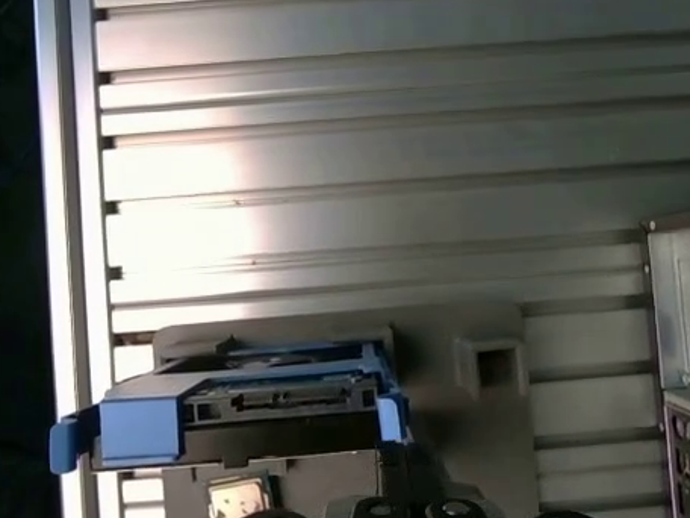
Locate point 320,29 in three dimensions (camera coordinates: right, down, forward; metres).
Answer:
(-0.015, -0.141, 0.363)

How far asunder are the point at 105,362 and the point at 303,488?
139 mm

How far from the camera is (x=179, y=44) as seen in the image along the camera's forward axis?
0.365m

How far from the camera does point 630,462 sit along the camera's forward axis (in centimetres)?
35.4

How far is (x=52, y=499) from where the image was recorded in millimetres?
1181

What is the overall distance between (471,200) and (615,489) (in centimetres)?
19.3

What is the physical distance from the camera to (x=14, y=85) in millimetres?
1190

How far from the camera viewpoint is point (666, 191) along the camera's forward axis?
356 mm

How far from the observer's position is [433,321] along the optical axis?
0.354 m

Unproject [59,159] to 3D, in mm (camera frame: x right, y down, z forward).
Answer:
(-172, -60, 364)

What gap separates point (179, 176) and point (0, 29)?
109.9cm

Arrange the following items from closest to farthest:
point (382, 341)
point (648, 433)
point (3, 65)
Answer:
point (382, 341) < point (648, 433) < point (3, 65)

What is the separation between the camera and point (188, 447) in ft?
0.676

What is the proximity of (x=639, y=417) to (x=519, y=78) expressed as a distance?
21.7 cm

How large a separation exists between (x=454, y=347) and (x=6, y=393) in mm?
1112

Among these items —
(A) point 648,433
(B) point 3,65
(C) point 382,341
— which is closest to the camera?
(C) point 382,341

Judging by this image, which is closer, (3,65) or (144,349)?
(144,349)

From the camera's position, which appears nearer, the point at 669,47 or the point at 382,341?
the point at 382,341

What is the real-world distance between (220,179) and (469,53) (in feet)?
0.560

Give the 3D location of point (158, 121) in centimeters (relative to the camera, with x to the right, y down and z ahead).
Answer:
(-11.4, -8.4, 36.5)

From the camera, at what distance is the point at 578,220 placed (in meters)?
0.357

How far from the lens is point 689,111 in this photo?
0.356 meters

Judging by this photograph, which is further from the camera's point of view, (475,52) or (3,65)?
(3,65)
